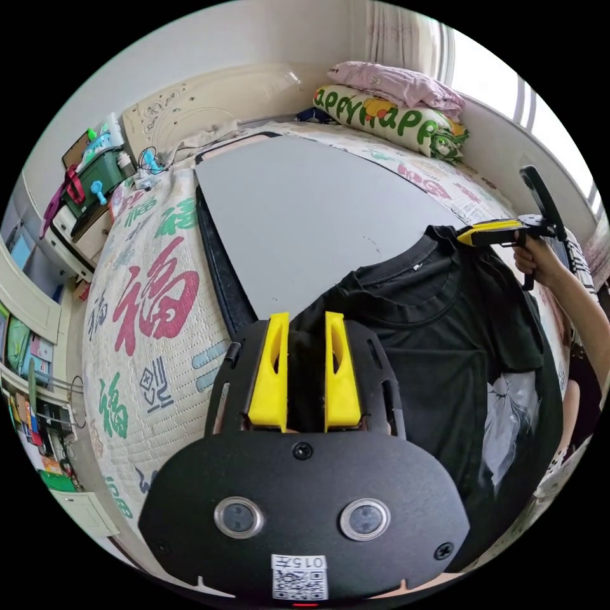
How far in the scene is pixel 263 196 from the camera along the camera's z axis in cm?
31.2

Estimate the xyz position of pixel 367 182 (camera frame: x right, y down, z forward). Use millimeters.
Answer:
(141, -300, 336)

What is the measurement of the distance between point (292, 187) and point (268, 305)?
279mm

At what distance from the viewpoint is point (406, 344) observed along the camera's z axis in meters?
0.19

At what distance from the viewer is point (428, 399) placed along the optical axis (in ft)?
0.52

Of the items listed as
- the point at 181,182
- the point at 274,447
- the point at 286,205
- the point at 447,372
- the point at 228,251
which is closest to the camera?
the point at 274,447

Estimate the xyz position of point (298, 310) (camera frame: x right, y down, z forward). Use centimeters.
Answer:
(-0.9, -0.2, 20.0)

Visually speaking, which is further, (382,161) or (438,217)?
(382,161)

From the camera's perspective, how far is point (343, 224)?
0.26 m

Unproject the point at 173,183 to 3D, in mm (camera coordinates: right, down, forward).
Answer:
(-485, -467, 438)

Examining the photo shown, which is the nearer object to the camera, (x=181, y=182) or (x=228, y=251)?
(x=228, y=251)

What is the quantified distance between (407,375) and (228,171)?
64.0 cm

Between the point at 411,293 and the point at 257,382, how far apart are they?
22.1cm

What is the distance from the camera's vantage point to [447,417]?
14.1 cm

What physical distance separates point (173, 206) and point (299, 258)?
0.44 meters

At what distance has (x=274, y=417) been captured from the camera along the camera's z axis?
0.06 meters

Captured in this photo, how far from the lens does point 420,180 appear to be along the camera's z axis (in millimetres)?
391

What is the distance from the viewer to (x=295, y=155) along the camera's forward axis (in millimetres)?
428

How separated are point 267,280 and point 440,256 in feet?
0.91

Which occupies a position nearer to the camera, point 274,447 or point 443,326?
point 274,447

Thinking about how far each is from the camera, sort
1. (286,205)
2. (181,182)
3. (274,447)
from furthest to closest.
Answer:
(181,182), (286,205), (274,447)

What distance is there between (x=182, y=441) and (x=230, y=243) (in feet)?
0.93

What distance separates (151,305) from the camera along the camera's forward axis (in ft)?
0.76
